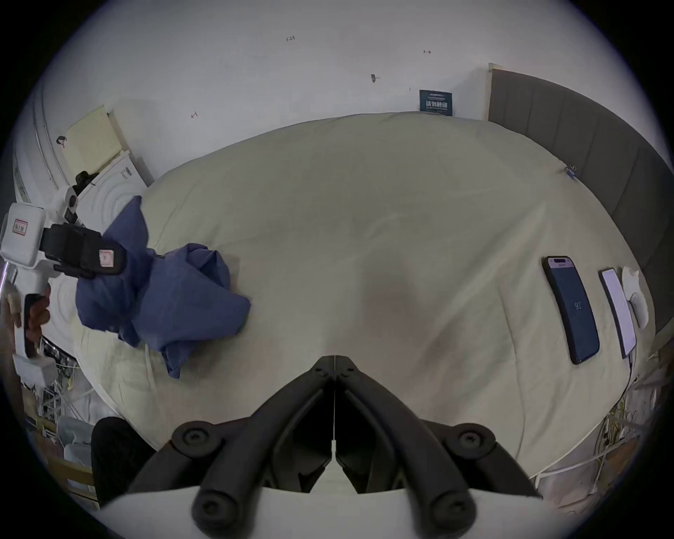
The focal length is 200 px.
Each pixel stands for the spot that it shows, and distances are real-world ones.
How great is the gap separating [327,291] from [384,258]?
7.3cm

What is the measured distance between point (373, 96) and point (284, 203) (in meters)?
0.862

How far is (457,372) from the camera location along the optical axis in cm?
13.5

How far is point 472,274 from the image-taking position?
184 mm

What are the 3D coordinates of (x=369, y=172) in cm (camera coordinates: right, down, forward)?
(5.9, -17.5, 33.0)

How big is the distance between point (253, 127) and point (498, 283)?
119.4cm

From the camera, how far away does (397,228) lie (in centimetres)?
23.9

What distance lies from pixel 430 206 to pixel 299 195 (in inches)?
8.25

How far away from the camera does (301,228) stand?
0.876 feet

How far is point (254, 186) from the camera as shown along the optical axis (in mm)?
378

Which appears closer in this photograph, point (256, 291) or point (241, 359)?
point (241, 359)

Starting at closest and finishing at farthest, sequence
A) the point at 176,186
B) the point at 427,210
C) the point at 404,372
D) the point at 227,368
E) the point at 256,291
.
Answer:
the point at 404,372
the point at 227,368
the point at 256,291
the point at 427,210
the point at 176,186

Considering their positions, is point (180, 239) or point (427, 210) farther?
point (180, 239)

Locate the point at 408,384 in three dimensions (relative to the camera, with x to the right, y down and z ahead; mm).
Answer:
(58, 94, 139)

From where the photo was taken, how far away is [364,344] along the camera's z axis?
0.167 meters

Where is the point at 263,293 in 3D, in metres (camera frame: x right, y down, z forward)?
(-0.084, 0.026, 0.216)

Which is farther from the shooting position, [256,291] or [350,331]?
[256,291]

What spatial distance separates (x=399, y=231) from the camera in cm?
23.6

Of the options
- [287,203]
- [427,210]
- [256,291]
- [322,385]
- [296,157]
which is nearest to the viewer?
[322,385]

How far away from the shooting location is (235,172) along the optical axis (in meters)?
0.466

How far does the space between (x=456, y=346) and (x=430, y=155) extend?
38.3cm

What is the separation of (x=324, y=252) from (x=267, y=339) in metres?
0.118

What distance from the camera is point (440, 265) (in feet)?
0.653
